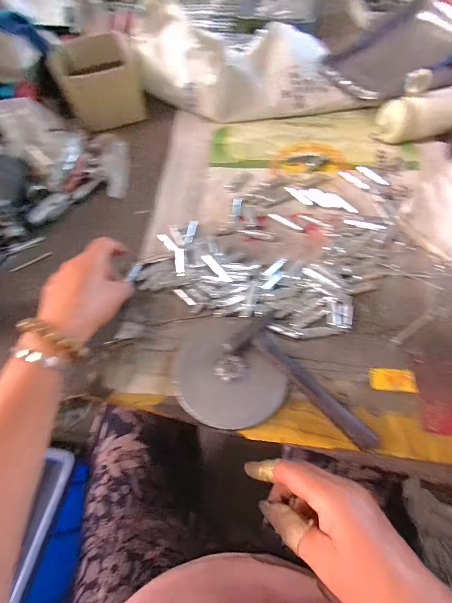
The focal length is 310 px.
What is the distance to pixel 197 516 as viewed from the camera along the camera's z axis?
17.80 inches

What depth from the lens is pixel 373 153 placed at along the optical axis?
1.779 ft

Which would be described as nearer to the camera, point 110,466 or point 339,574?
point 339,574

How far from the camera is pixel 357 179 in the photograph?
507mm

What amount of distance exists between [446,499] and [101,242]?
3.019ft

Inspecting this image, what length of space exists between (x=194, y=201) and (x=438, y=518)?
920mm

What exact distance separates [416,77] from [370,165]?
15.2 cm

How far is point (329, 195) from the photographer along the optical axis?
1.606 ft

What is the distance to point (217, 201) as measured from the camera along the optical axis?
0.504 meters

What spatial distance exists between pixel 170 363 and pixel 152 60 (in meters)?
0.567

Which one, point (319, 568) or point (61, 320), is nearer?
point (319, 568)

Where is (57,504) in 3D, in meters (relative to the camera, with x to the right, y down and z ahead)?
(-0.240, 0.290, 0.435)

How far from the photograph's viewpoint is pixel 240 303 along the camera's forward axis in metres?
0.387

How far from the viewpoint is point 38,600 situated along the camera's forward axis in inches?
16.28

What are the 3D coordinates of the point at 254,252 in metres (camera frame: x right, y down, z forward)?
(0.040, -0.071, 0.440)

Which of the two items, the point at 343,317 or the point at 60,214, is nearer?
the point at 343,317

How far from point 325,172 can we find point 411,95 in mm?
194

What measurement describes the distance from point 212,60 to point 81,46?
326mm

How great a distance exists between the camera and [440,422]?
1.042ft

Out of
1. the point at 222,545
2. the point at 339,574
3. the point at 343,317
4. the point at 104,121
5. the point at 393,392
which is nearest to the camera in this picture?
the point at 339,574

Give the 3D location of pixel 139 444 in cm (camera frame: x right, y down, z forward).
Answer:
(-13.2, 22.0, 46.9)

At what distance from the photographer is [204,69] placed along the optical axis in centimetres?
52.4

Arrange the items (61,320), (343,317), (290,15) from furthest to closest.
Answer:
(290,15) > (343,317) > (61,320)
